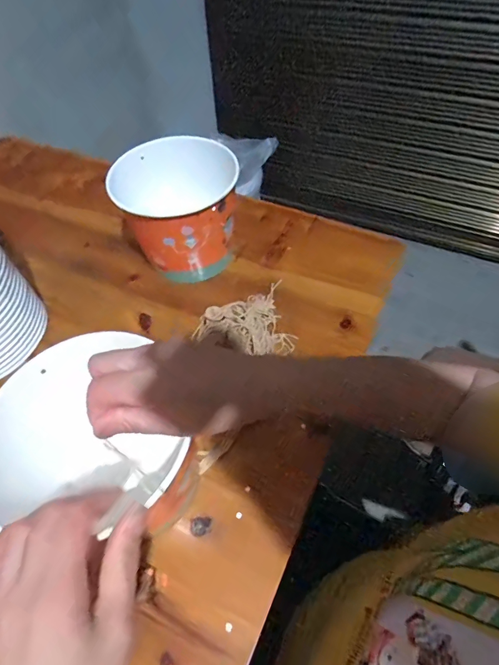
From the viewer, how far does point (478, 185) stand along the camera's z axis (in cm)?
38.5

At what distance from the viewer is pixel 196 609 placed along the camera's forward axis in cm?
33.4

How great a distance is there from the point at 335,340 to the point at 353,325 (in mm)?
31

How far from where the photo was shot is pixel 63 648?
0.185 m

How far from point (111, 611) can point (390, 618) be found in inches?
7.23

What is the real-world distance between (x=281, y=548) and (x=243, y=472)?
7.7 cm

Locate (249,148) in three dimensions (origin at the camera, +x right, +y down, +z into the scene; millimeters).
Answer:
(1, -584, 1183)

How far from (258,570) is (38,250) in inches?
21.49

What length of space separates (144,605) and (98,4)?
1.108 meters

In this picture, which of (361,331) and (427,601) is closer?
(427,601)

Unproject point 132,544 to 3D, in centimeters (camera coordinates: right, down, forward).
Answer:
(-7.1, 12.9, 23.2)

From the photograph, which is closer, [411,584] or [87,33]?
[411,584]

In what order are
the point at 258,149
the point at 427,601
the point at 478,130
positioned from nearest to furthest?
the point at 427,601 < the point at 478,130 < the point at 258,149

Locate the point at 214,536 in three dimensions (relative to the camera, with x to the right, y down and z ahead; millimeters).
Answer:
(-33, 194, 364)

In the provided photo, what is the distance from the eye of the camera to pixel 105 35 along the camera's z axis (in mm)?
871

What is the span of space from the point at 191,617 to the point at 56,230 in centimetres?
55.8

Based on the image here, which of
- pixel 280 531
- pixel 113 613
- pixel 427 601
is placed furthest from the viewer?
pixel 280 531

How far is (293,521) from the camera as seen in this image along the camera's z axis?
36.0cm

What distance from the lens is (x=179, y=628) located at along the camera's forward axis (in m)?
0.328

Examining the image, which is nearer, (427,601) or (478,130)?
(427,601)

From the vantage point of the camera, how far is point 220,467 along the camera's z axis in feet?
1.311

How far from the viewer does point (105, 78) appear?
951 mm

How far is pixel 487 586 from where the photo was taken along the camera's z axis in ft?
0.719
